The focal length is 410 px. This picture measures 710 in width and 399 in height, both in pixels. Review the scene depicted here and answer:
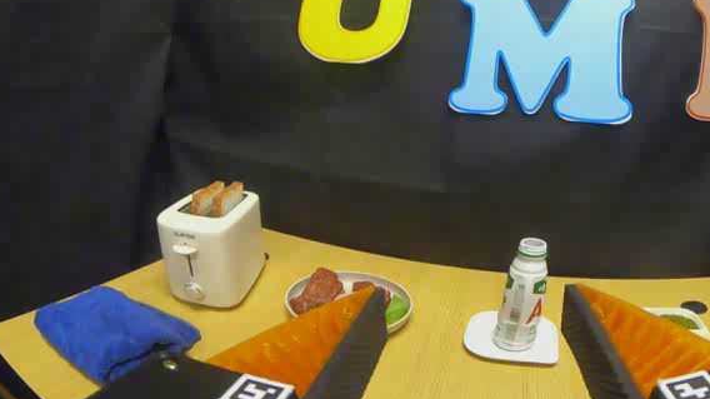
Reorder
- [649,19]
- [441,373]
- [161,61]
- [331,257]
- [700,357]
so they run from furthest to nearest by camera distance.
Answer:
[161,61], [331,257], [649,19], [441,373], [700,357]

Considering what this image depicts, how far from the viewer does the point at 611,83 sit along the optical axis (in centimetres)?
64.8

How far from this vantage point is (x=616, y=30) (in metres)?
0.616

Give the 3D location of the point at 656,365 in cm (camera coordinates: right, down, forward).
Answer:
(7.2, 5.6, 7.8)

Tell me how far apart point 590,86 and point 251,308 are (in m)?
0.782

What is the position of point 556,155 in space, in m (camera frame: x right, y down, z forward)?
(0.394, -0.092, 0.731)

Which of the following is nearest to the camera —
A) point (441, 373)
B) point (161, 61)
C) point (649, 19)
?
point (441, 373)

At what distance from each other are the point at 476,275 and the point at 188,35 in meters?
1.074

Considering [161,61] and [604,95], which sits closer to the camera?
[604,95]

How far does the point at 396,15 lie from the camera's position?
2.653 ft

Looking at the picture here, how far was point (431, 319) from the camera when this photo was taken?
25.51 inches

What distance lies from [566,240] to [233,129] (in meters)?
0.867

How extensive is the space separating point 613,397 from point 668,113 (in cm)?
80.1

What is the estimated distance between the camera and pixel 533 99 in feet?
2.375

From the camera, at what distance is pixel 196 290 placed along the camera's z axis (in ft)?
2.013

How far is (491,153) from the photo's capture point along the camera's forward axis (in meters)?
0.785

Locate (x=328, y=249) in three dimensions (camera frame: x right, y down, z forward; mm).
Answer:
(-66, 132, 942)

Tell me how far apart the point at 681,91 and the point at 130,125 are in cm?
139.6

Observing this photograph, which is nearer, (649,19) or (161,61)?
(649,19)

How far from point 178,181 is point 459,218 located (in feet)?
2.791

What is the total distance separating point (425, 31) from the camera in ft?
2.587

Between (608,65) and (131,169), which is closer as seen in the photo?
(608,65)

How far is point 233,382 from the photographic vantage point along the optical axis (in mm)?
87
